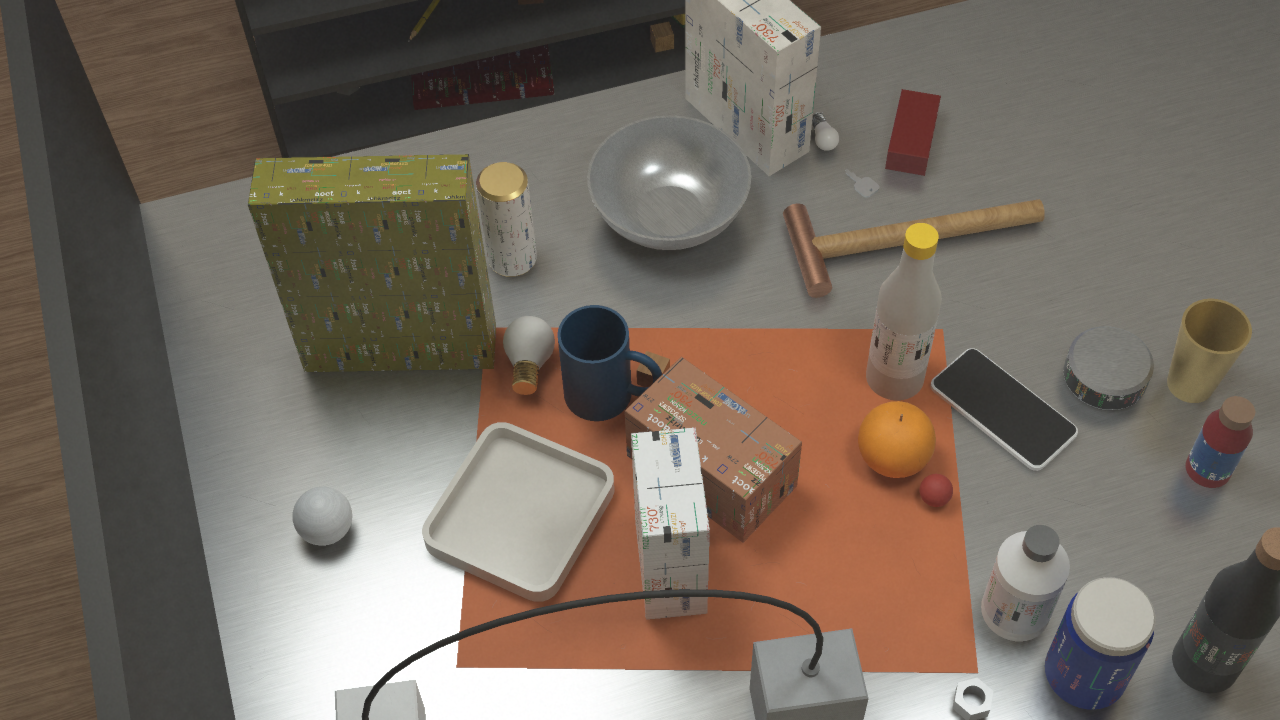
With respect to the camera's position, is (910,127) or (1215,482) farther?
(910,127)

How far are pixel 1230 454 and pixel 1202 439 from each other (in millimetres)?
29

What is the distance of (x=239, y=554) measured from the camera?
5.239 ft

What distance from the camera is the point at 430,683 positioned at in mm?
1517

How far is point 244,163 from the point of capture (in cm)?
293.8

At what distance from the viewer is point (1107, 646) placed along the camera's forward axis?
4.549ft

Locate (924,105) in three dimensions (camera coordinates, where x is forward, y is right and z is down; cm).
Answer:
(186.7, 32.3, -28.9)

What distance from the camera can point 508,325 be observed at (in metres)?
1.745

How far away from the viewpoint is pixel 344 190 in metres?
1.497

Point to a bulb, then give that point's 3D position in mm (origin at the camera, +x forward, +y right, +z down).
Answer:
(824, 132), at (1854, 208, -256)

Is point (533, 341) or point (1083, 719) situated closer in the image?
point (1083, 719)

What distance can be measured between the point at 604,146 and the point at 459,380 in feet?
1.022

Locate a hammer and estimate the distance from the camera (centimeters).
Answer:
[890, 235], 177.2 centimeters

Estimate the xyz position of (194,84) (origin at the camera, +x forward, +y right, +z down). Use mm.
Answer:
(3051, -826, -511)

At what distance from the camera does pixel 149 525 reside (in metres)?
1.317

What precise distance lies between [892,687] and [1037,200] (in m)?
0.591

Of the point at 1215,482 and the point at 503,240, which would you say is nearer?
the point at 1215,482

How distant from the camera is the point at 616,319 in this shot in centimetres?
162.5

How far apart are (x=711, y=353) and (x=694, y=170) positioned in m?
0.241
